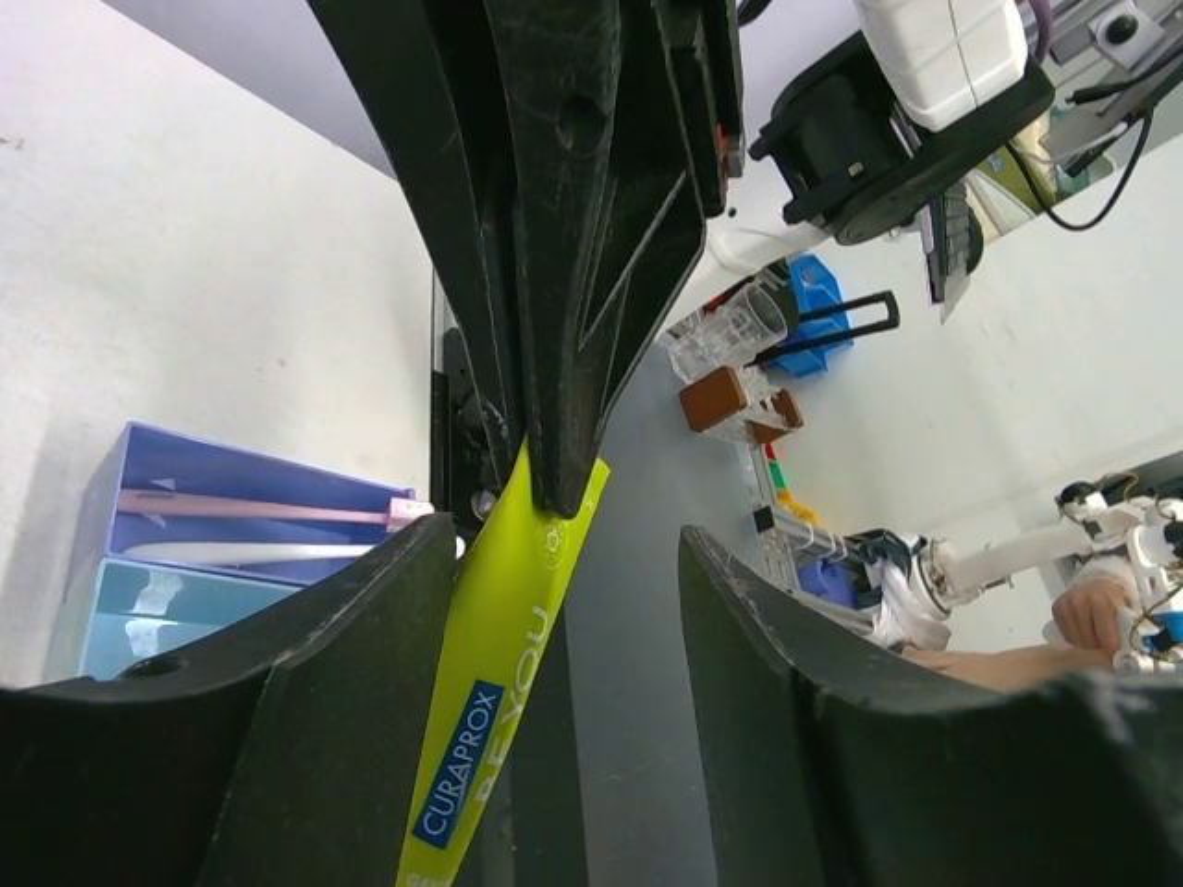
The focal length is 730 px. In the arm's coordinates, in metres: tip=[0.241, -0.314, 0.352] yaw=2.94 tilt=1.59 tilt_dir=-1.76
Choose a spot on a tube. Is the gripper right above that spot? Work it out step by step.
Tube: at (496, 703)
Going straight down, the gripper lands at: (538, 549)
Offset right in the image: about 0.005 m, ignoring height (the point only appears left of the landing spot because of the viewpoint)
Offset up in the image: about -0.028 m
Image right, in the arm's axes = (cos(yaw), sin(yaw)) = (cos(2.94), sin(2.94)) = (-0.980, 0.200)
Image up, in the arm's axes = (-sin(yaw), cos(yaw)) = (-0.200, -0.980)
Move = offset right * image right + offset up * image up = 0.005 * (-0.980, 0.200) + (-0.028) * (-0.200, -0.980) = (0.001, 0.028) m
Target = tip + move = (0.241, -0.314) + (0.001, 0.028) = (0.242, -0.286) m
Distance to move = sqrt(0.001^2 + 0.028^2) = 0.028 m
Lined up (within 0.02 m)? 0.028 >= 0.02, so no
